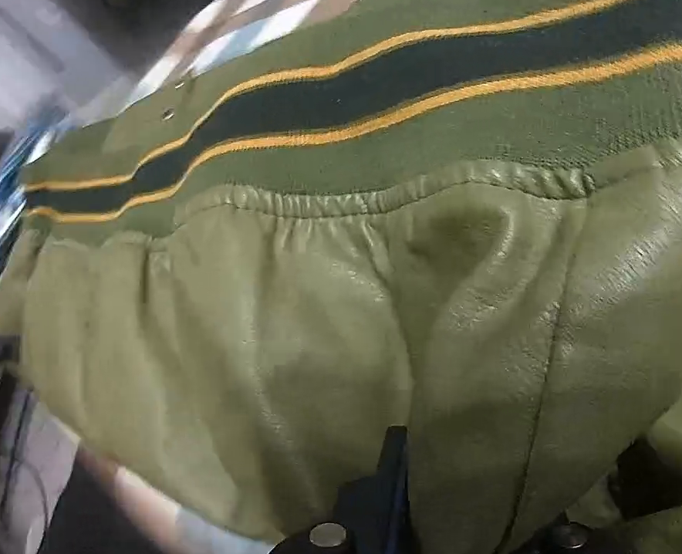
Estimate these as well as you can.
[request] please estimate depth for the spot at (638, 536)
A: 5.8 inches B: 0.7 inches C: 2.9 inches D: 1.4 inches
[reply] C: 2.9 inches
[request] How far would I have to move to get from the spot at (638, 536) to the spot at (263, 528) in a straight line?
A: 12.7 inches B: 4.5 inches C: 7.6 inches
[reply] B: 4.5 inches
[request] depth of the spot at (368, 505)
A: 3.2 inches B: 11.7 inches C: 6.1 inches D: 1.7 inches
[reply] A: 3.2 inches
[request] How far is the spot at (539, 404) from where the picture was taken?
A: 10.0 inches B: 5.4 inches C: 1.5 inches D: 2.9 inches
[reply] D: 2.9 inches
